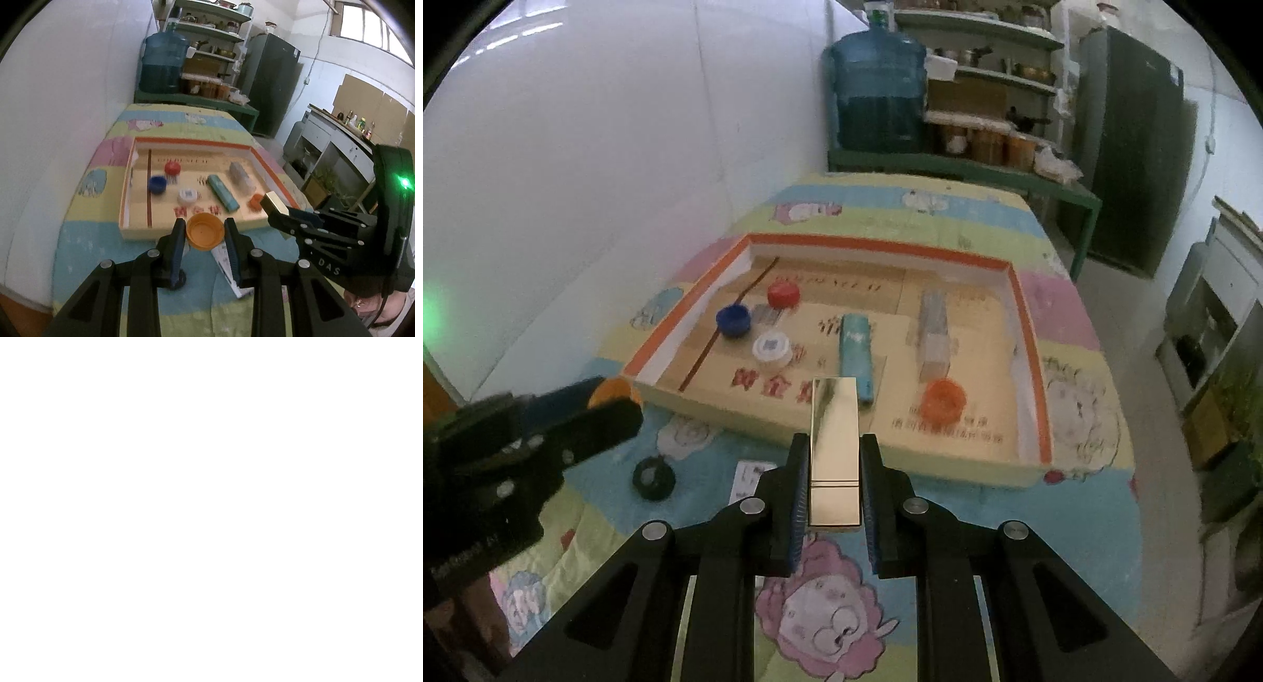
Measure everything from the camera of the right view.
Find the true width of the gold bar at (x=834, y=446). Report lengths in centimeters. Answer in JSON.
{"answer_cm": 1.7}

closest to cam between the gold bar at (x=834, y=446) and the teal lighter at (x=856, y=345)? Answer in JSON.
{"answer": "gold bar"}

